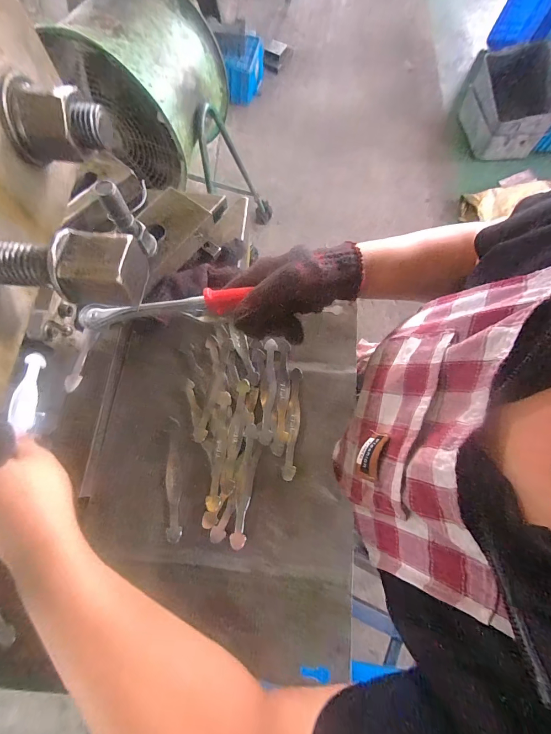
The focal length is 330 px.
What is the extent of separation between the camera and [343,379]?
1.485 ft

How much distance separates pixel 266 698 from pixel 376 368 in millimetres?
268

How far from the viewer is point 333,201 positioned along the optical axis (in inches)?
74.36

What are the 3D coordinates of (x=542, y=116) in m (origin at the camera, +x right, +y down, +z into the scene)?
(1.240, -1.160, 1.524)

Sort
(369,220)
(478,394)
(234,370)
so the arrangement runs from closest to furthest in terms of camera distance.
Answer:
(478,394) → (234,370) → (369,220)

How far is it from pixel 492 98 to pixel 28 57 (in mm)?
2157

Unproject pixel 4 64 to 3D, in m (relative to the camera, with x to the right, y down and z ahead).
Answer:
(-0.150, -0.167, 0.181)

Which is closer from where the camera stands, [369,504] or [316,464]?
[369,504]

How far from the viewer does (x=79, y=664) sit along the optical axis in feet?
0.639

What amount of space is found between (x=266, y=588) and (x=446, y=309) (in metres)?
0.360

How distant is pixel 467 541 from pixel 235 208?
1.799 feet

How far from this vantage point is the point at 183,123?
0.843 meters

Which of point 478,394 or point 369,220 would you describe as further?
point 369,220

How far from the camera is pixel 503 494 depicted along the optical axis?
0.644 ft

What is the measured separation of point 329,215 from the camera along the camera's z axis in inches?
75.02

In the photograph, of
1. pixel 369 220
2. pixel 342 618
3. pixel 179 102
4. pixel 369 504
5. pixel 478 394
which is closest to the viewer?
pixel 478 394

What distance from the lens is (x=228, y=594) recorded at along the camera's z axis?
15.09 inches

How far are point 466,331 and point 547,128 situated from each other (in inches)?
83.08

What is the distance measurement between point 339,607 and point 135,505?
267 mm

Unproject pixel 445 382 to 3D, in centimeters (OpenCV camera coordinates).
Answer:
(13.0, 1.2, 25.0)

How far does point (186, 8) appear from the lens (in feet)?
2.723

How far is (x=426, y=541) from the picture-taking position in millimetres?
232

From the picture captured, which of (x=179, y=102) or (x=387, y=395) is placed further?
(x=179, y=102)
